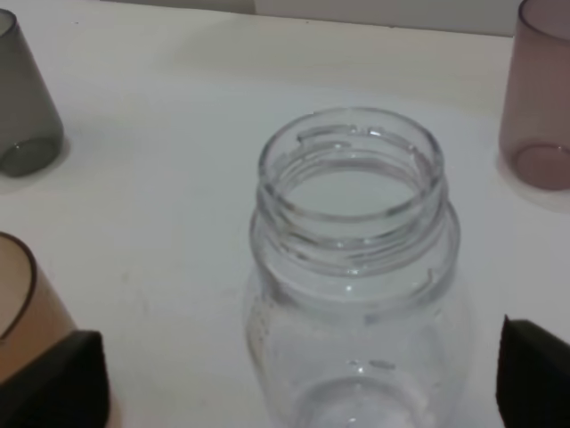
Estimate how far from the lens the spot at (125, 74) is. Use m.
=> 0.492 m
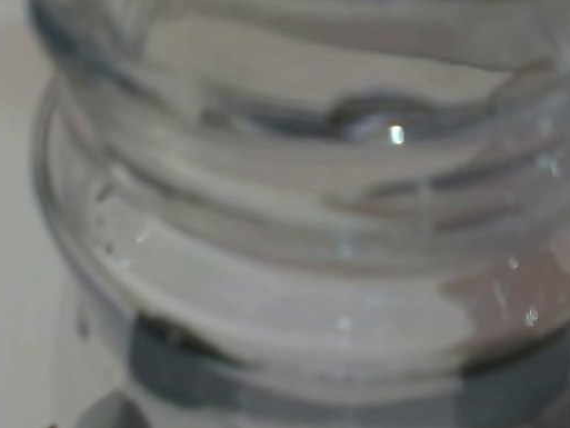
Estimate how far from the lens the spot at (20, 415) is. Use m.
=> 0.264 m
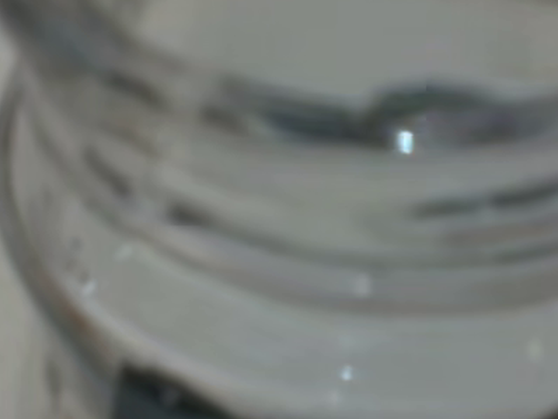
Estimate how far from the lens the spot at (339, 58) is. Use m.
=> 0.334 m
